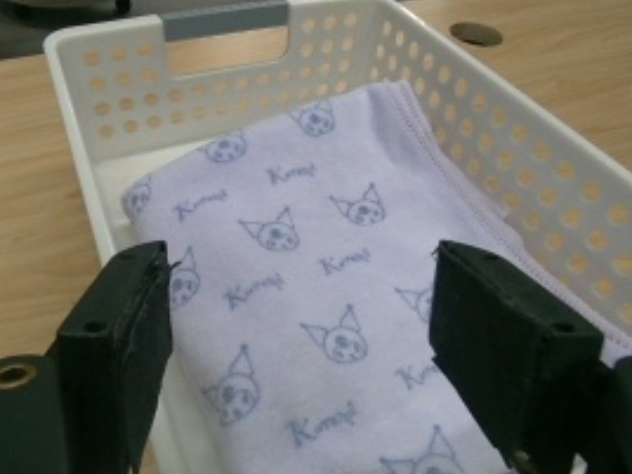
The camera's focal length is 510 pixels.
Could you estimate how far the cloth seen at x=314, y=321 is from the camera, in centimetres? Looks like 21.4 cm.
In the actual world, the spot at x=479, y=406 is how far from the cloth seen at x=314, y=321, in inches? I'd say 5.0 in.
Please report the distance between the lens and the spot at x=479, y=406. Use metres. 0.090 m, roughly.
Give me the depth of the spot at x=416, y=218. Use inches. I'd say 10.7 in.
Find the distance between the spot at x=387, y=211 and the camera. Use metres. Looks like 0.269 m.
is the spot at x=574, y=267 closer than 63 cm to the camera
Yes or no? Yes
